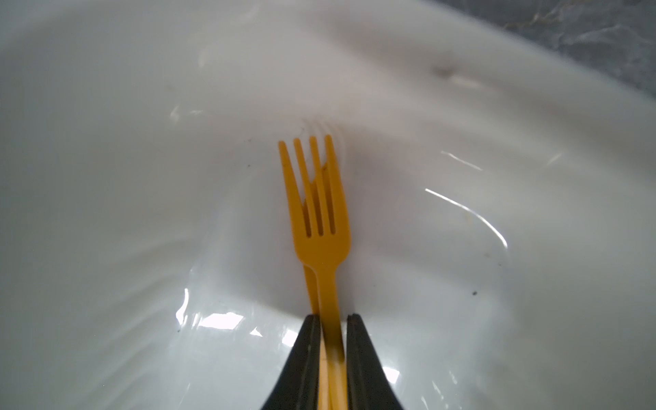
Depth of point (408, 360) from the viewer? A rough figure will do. About 104 millimetres.
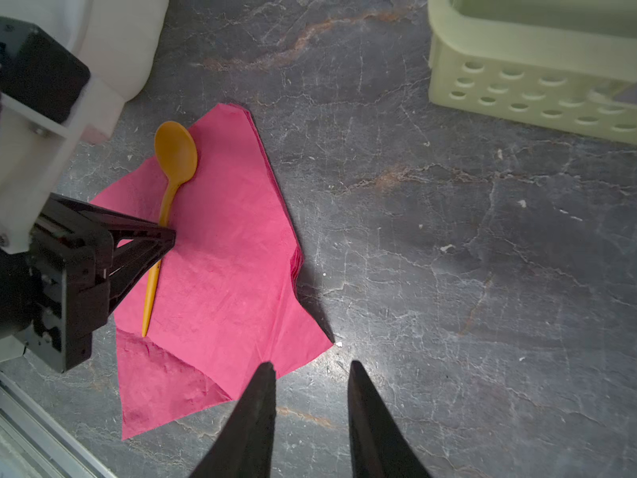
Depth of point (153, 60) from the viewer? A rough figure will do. About 221 millimetres.
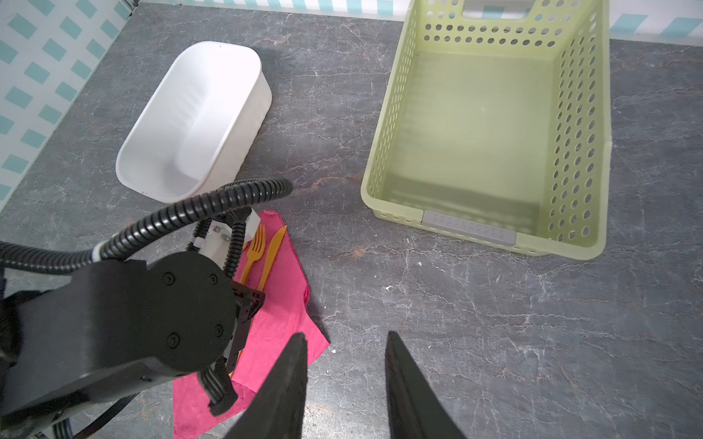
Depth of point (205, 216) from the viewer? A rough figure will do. About 107 millimetres.
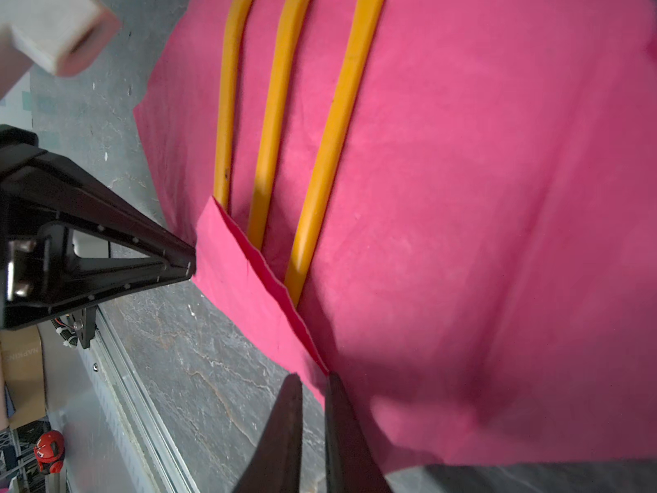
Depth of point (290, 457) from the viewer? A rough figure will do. About 67 millimetres.
